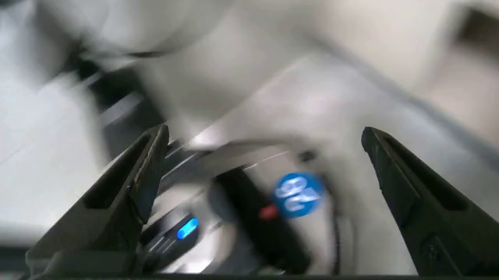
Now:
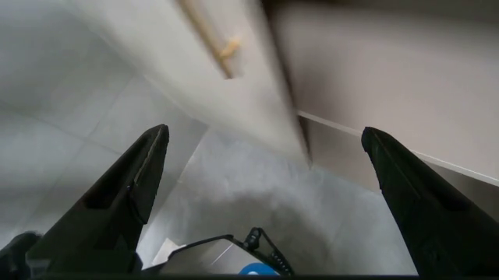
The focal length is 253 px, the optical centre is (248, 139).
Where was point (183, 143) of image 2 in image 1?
[272, 61]
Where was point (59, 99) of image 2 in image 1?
out of view
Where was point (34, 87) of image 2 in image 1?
out of view
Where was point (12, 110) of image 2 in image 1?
out of view
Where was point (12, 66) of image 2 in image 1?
out of view
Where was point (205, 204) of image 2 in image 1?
[269, 121]
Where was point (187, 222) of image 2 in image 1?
[247, 129]
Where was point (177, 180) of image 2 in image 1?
[250, 93]
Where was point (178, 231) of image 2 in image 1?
[236, 134]
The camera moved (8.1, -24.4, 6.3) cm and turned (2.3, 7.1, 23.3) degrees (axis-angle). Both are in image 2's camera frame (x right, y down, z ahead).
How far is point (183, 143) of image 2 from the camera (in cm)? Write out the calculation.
Same point in image 1: (272, 61)
Lens distortion: small
Corrected for the turn = (272, 61) rotated by (-2.3, -7.1, -23.3) degrees = (211, 75)
Disparity in y = 75 - 143 = -68 px
Pixels from centre = 75 - 139 = -64 px
Depth = (focal length · move down - pixels from centre · move ahead) / disparity = (253 · (-24.4) - (-64) · 6.3) / (-68) = (-6173.2 - (-403.2)) / (-68) = -5770 / (-68) = 84.9 cm
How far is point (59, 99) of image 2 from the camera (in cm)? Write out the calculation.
Same point in image 1: out of view, so can't triangulate
Depth ≈ 49.0 cm
